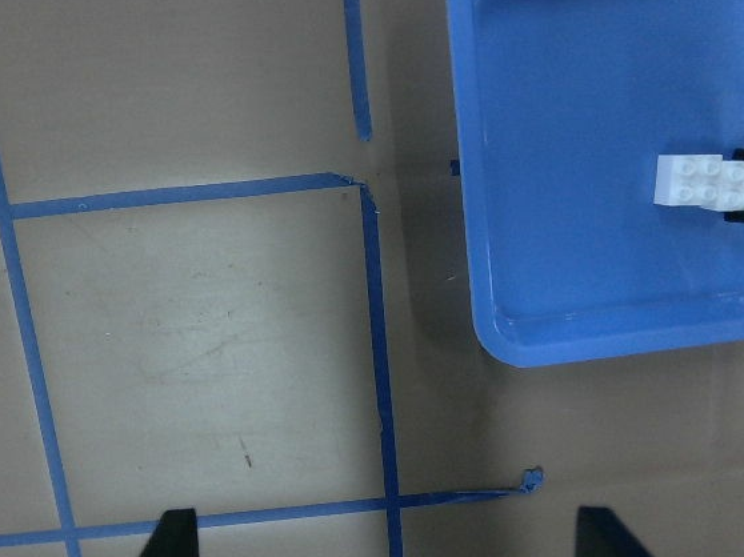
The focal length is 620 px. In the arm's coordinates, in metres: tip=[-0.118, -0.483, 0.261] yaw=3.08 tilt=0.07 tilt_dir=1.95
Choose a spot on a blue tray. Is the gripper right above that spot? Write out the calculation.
Blue tray: pixel (588, 71)
Going straight down, the gripper lands at: (350, 307)
Offset right in the picture: about 0.156 m
Offset up in the picture: about 0.151 m
Picture right, in the arm's axes = (cos(yaw), sin(yaw)) = (cos(3.08), sin(3.08)) = (-0.998, 0.062)
Picture up, in the arm's axes = (-sin(yaw), cos(yaw)) = (-0.062, -0.998)
Move = offset right * picture right + offset up * picture up = 0.156 * (-0.998, 0.062) + 0.151 * (-0.062, -0.998) = (-0.165, -0.141) m
Target = tip + move = (-0.118, -0.483) + (-0.165, -0.141) = (-0.283, -0.624) m
Distance to move = sqrt((-0.165)^2 + (-0.141)^2) = 0.217 m
Lined up (within 0.02 m)? 0.217 >= 0.02, so no
